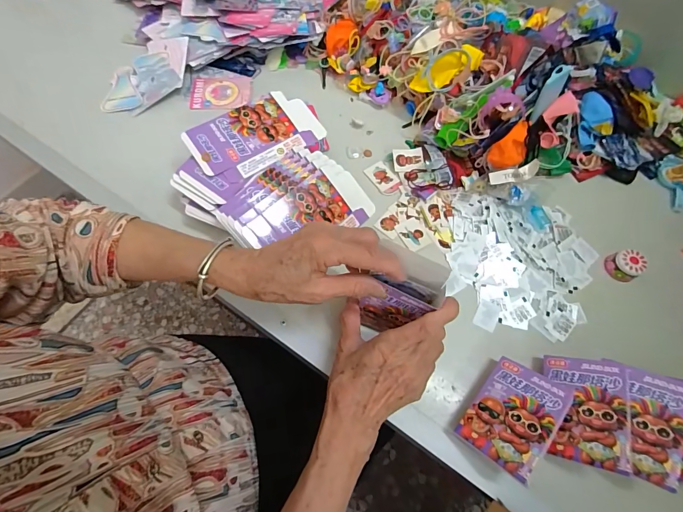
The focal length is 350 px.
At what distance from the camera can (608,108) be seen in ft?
1.49

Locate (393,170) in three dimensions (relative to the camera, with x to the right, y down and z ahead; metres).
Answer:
(0.070, -0.114, 0.465)

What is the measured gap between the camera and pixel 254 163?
0.40 m

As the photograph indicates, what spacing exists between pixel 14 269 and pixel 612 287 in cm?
57.6

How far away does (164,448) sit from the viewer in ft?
0.95

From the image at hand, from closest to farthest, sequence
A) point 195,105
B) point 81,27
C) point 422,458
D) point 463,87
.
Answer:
point 463,87, point 195,105, point 81,27, point 422,458

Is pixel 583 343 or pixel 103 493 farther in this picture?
pixel 583 343

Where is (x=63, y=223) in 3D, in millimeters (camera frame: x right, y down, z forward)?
(-235, -27, 295)

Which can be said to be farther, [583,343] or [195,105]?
[195,105]

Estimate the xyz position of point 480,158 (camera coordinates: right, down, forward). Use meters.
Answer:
(0.181, -0.128, 0.458)

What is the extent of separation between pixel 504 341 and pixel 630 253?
0.604 ft

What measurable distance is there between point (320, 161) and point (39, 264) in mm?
286

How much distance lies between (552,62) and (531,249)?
0.21 meters

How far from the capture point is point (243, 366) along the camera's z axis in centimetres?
52.5

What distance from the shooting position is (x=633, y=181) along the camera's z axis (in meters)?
0.47

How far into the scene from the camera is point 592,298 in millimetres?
400

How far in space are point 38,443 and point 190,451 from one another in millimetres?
146

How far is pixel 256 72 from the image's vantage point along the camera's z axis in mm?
539

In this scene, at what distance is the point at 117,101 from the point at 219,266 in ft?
1.24

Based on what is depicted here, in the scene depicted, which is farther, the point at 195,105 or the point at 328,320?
the point at 195,105

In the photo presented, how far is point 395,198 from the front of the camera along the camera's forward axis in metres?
0.45

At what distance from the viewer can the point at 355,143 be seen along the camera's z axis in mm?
487

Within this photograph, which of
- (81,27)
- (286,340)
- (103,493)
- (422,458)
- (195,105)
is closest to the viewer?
(103,493)
